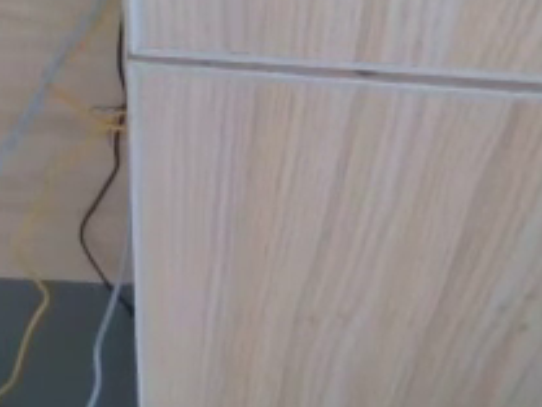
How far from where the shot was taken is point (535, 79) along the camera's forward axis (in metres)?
0.348

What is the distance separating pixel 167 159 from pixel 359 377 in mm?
203

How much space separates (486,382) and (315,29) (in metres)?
0.269

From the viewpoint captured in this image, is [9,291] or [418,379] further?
[9,291]

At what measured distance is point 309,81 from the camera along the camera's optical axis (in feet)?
1.149

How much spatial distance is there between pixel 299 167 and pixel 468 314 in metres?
0.143

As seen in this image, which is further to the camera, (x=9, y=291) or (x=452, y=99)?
(x=9, y=291)

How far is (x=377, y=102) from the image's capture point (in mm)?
358

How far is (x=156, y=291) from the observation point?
17.86 inches

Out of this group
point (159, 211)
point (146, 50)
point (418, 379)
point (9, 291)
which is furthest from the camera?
point (9, 291)

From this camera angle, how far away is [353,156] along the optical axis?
1.244 feet

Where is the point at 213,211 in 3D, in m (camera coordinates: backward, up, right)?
(-0.405, -0.006, -0.029)

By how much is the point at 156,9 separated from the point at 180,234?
0.413ft

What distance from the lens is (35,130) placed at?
1.000 m

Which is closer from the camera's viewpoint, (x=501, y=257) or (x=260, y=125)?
(x=260, y=125)

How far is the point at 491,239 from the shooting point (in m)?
0.415

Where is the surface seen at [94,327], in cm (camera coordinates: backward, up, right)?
(-115.3, -17.2, -24.0)

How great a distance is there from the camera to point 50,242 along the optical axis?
1138mm

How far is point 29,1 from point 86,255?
0.393m

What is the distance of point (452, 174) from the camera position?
1.262ft

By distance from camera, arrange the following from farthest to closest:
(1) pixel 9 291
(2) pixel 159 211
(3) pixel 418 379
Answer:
(1) pixel 9 291, (3) pixel 418 379, (2) pixel 159 211

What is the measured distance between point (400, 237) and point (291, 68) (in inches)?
4.42

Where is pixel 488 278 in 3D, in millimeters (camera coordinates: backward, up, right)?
(-439, -40, 106)
